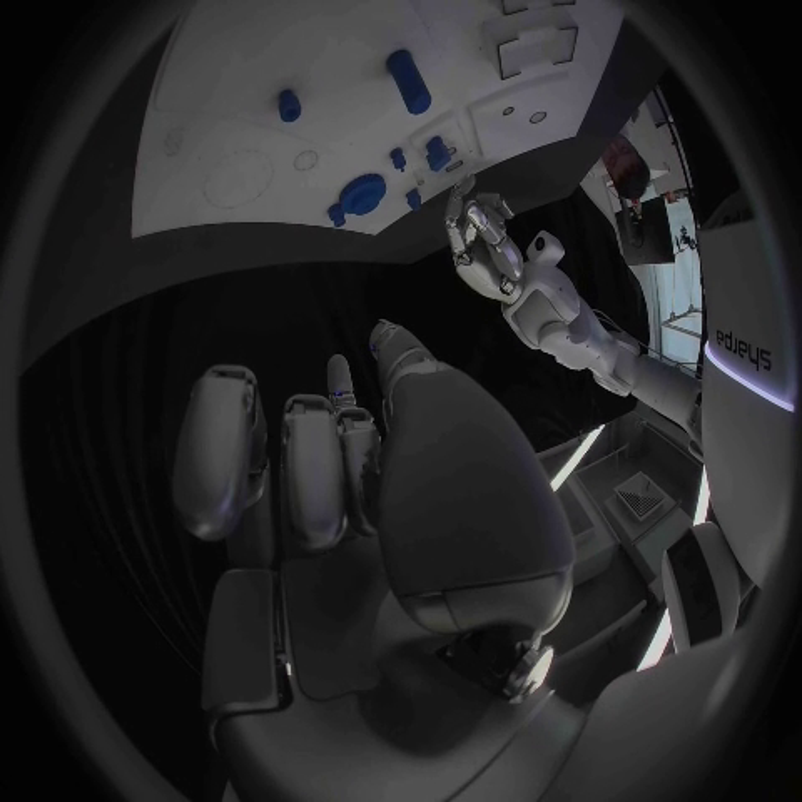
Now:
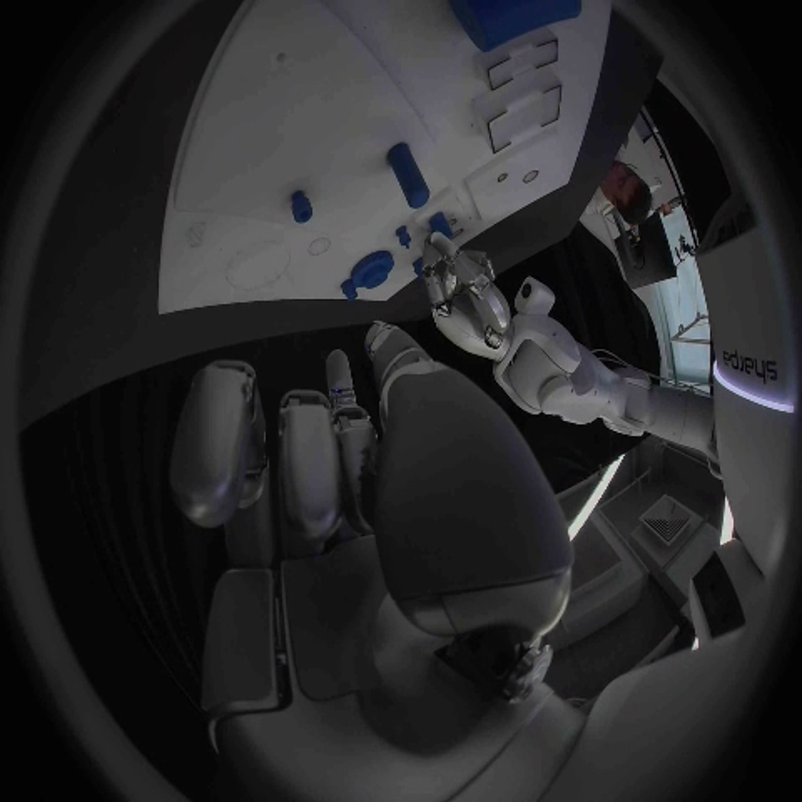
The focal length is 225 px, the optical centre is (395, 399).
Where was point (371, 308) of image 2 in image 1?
[361, 242]
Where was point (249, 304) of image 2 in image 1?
[229, 226]
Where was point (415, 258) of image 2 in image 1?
[409, 188]
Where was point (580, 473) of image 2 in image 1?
[560, 436]
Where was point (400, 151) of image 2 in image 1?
[402, 59]
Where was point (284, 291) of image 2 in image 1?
[267, 212]
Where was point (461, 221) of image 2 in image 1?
[461, 152]
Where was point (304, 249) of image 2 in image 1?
[290, 163]
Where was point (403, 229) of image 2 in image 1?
[399, 152]
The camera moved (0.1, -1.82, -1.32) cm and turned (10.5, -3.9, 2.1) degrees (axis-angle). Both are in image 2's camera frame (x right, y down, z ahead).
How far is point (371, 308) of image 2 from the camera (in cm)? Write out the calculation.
In image 1: (361, 242)
Lens distortion: too large to triangulate
Estimated depth ≈ 46.9 cm
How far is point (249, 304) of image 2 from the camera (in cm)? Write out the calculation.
In image 1: (229, 226)
Lens distortion: too large to triangulate
Estimated depth ≈ 22.3 cm
